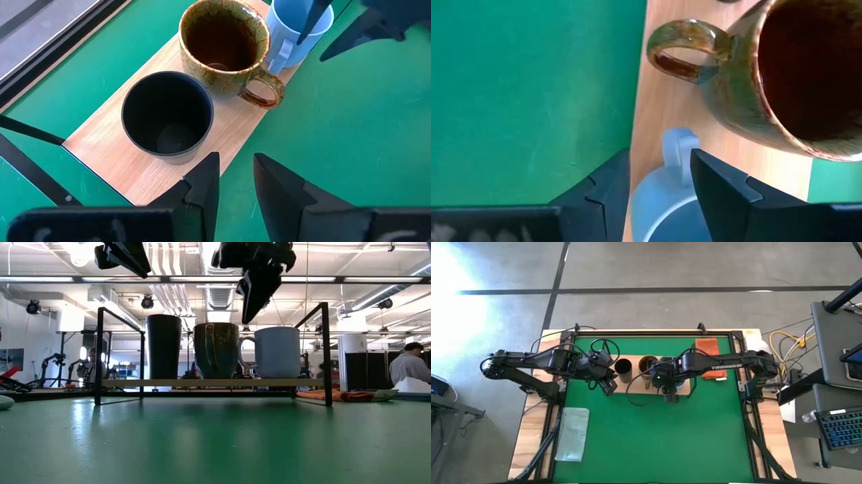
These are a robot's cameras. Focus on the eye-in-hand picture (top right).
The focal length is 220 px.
[request] With a tolerance of 2 centimetres, is the gripper pointed at the blue-grey mug at <663, 206>? Return JSON.
[reply] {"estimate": false}
[request] Advance the TCP 2.3 centimetres along its approach direction: would it remain short of the blue-grey mug at <663, 206>? Return JSON.
[reply] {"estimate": false}
